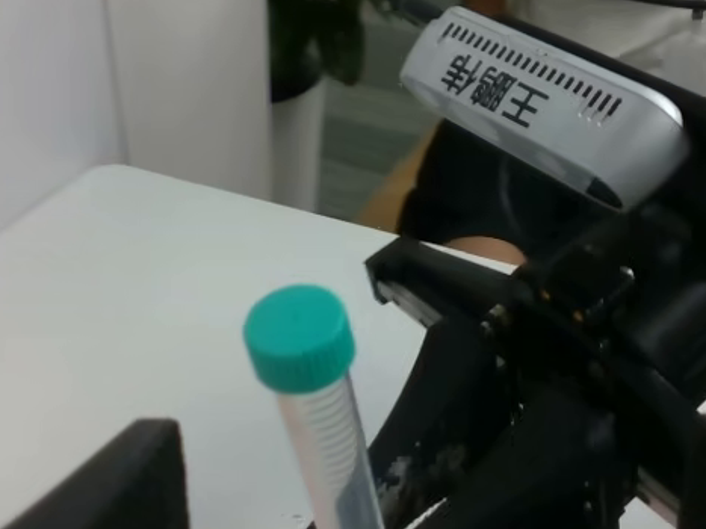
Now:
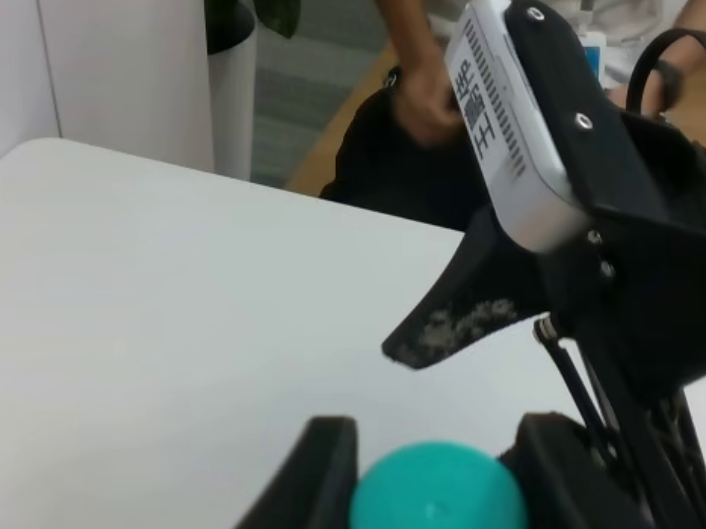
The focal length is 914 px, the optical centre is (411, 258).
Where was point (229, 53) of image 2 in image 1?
[294, 102]
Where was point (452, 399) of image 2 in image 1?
hidden
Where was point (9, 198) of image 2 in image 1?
[79, 213]
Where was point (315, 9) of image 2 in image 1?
[387, 62]
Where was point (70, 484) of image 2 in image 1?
[106, 437]
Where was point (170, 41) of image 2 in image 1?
[229, 85]
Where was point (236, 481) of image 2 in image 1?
[241, 443]
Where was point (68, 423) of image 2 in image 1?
[109, 391]
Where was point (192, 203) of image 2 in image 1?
[231, 220]
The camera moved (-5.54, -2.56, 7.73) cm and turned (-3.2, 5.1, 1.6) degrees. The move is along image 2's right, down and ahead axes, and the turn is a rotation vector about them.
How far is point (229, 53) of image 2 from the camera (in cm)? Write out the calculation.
Same point in image 1: (294, 102)
Lens distortion: small
With the camera's turn undone = (294, 102) rotated by (3.2, -5.1, -1.6) degrees = (203, 51)
Parallax in x = 203 - 229 = -26 px
Pixels from centre = 203 - 411 = -208 px
Depth = (focal length * move right - pixels from centre * move ahead) / parallax = (914 * (-5.54) - (-208) * 7.73) / (-26) = (-5063.56 - (-1607.84)) / (-26) = -3455.72 / (-26) = 132.9 cm
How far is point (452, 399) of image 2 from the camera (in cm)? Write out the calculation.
Same point in image 1: hidden, so can't triangulate
Estimated depth: about 48.1 cm
